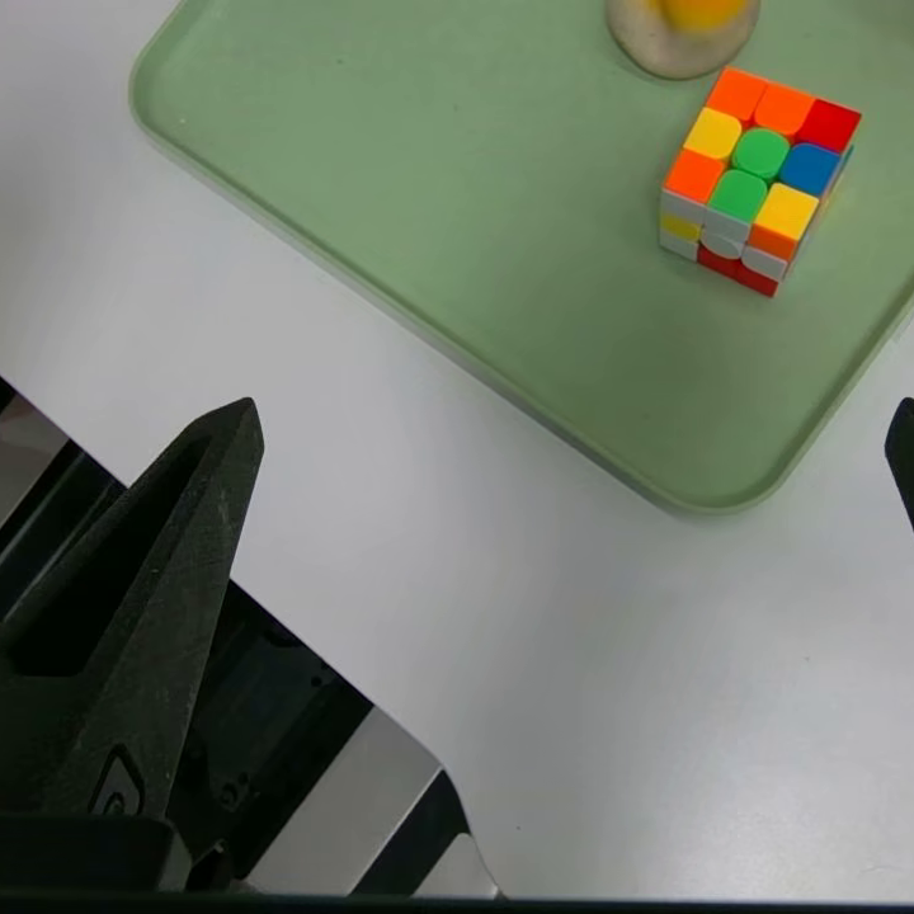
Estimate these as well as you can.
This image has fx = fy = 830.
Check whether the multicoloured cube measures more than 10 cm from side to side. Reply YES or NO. NO
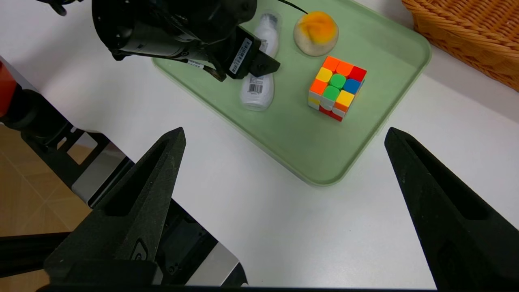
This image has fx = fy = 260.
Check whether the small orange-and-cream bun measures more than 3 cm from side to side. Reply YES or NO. YES
